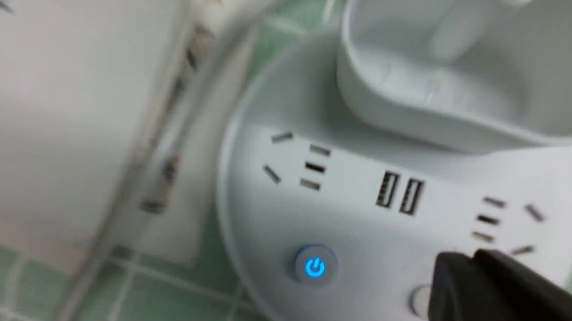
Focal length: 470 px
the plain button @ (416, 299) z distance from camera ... 169 mm.
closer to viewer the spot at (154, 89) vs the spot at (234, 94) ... The spot at (154, 89).
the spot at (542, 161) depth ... 164 mm.
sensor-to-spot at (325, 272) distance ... 171 mm.
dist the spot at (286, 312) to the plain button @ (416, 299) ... 48 mm.
